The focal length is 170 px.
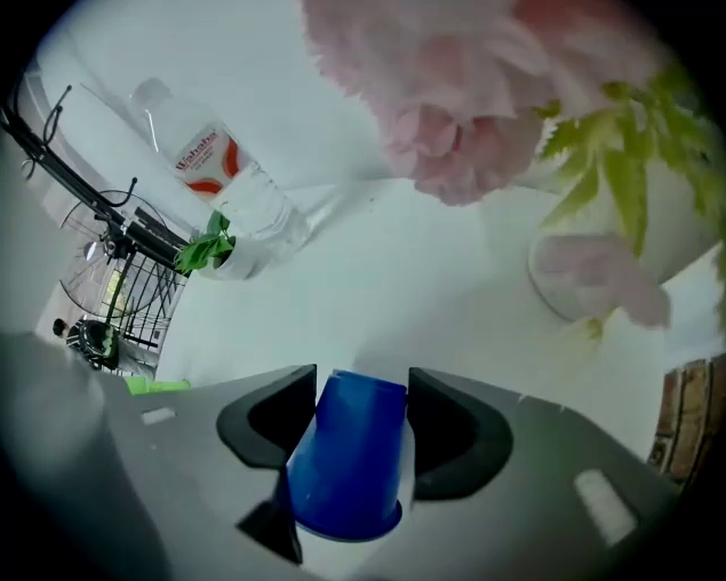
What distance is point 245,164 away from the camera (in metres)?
0.108

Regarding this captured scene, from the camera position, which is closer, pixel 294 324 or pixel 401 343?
pixel 401 343

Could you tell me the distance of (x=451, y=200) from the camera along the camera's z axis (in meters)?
0.153

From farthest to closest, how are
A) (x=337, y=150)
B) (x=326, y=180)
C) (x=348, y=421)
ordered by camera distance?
(x=326, y=180), (x=337, y=150), (x=348, y=421)

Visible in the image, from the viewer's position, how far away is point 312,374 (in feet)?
0.282

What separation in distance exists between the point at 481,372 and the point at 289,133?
326mm

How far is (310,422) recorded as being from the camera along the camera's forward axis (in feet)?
0.270

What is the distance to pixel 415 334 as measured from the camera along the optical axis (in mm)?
123

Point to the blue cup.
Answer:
[346,467]

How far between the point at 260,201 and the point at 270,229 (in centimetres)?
3.2

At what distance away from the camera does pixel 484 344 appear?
0.339 feet

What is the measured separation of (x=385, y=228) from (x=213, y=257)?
228 millimetres

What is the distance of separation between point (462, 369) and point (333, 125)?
0.894 ft

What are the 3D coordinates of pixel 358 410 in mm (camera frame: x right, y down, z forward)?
(-2, 59, 77)

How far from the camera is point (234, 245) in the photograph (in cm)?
18.0

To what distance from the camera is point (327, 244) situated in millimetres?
186

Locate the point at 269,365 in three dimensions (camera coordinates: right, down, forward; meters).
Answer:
(-0.094, 0.076, 0.156)

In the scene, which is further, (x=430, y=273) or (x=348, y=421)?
(x=430, y=273)
